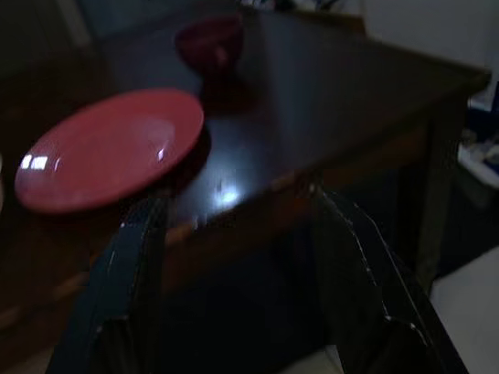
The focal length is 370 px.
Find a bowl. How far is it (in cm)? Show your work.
Pixel: (209, 45)
Opposite edges: (179, 54), (242, 42)
Apparent size = √((242 − 179)² + (54 − 42)²) = 64 px
Physical size ≈ 7.9 cm
Distance from the camera = focal length × physical size / apparent size = 370 × 7.9 / 64 = 45.7 cm
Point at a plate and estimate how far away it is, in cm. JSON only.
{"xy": [126, 140], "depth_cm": 40.1}
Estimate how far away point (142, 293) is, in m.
0.073
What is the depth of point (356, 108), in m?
0.339
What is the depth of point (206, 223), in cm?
27.8
